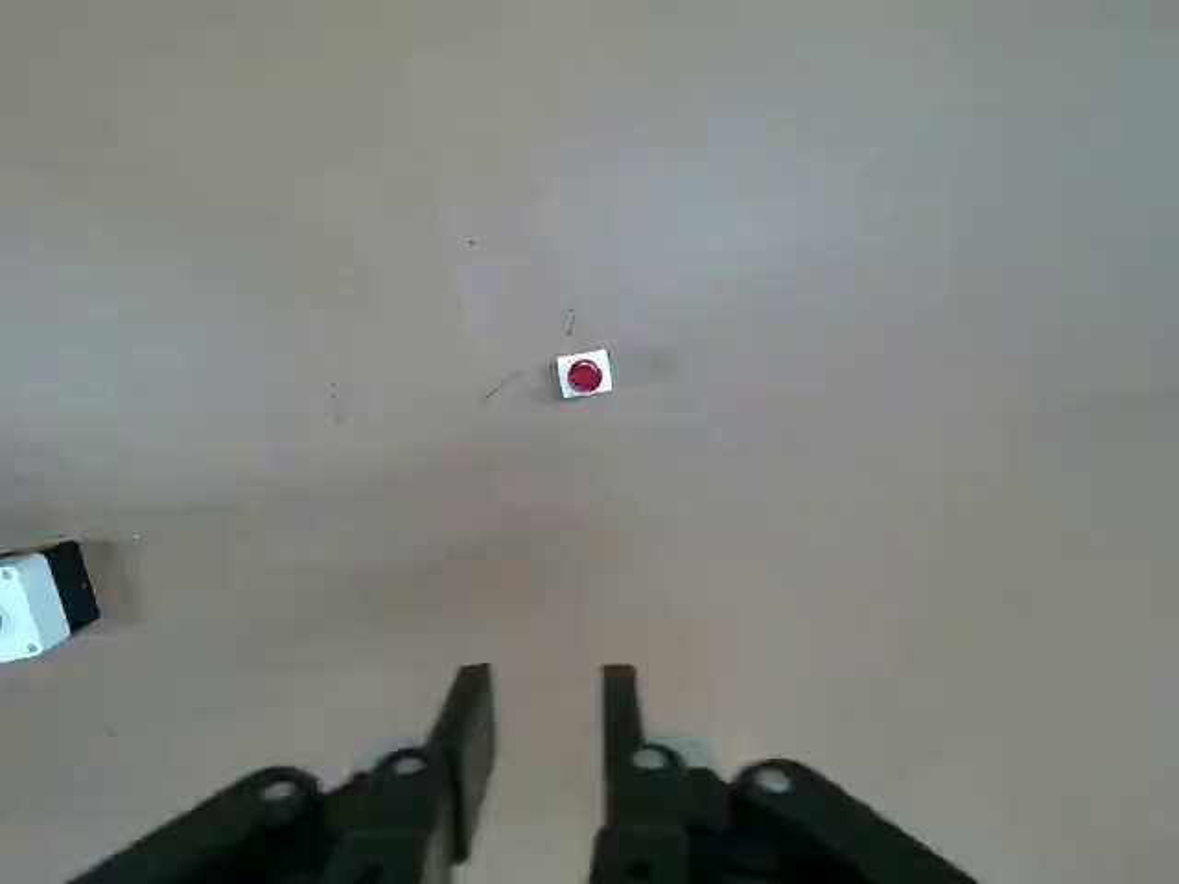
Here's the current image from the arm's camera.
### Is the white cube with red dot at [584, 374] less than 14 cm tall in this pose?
yes

